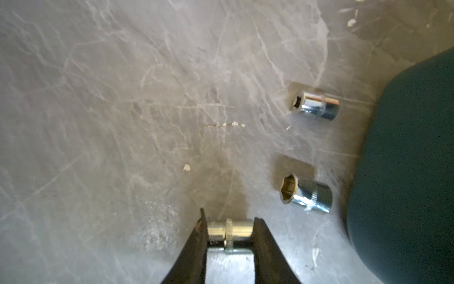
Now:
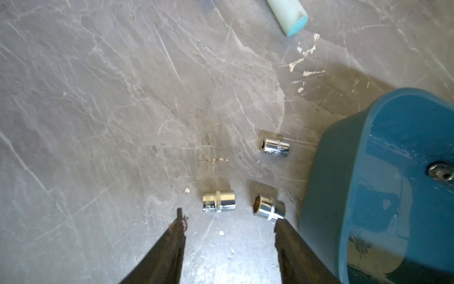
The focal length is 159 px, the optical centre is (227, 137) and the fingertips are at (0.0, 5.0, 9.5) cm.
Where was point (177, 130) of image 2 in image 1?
[170, 80]
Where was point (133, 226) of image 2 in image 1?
[112, 217]
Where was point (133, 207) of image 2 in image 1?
[110, 191]
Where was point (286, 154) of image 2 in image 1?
[332, 116]
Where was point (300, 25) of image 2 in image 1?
out of view
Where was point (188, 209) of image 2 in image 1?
[188, 194]
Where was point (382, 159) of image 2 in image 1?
out of view
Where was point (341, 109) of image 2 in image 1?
[408, 53]
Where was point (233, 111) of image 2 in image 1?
[252, 54]
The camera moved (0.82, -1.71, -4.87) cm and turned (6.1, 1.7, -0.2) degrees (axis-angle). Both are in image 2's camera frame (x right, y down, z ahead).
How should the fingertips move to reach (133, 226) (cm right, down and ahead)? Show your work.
In image 1: (112, 217)
Lens distortion: small
Without the rotation = (112, 217) rotated by (-6.1, -1.7, 0.2) degrees = (97, 241)
Parallax in x = 97 − 133 = -36 px
Pixels from centre = 97 − 227 = -130 px
Depth = (focal length × move right − pixels from centre × move ahead) ÷ parallax = (159 × 0.82 − (-130) × (-4.87)) ÷ (-36) = (130.38 − 633.1) ÷ (-36) = -502.72 ÷ (-36) = 14.0 cm
Right of the camera ≈ -8.3 cm
Down from the camera ≈ 7.4 cm
From the fingertips = (right, down, depth) − fingertips = (-8.3, 7.4, 14.0) − (0.0, 5.0, 9.5) = (-8.3, 2.4, 4.5) cm
If I closed now, would that point be between the fingertips? no
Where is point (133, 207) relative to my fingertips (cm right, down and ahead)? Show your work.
In image 1: (110, 191)
Lens distortion: small
Without the rotation = (110, 191) rotated by (-6.1, -1.7, 0.2) degrees = (97, 212)
Parallax in x = 97 − 133 = -36 px
Pixels from centre = 97 − 227 = -130 px
Depth = (focal length × move right − pixels from centre × move ahead) ÷ parallax = (159 × 0.82 − (-130) × (-4.87)) ÷ (-36) = (130.38 − 633.1) ÷ (-36) = -502.72 ÷ (-36) = 14.0 cm
Right of the camera ≈ -8.4 cm
Down from the camera ≈ 5.8 cm
From the fingertips = (right, down, depth) − fingertips = (-8.4, 5.8, 14.0) − (0.0, 5.0, 9.5) = (-8.4, 0.8, 4.5) cm
If I closed now, would that point be between the fingertips? no
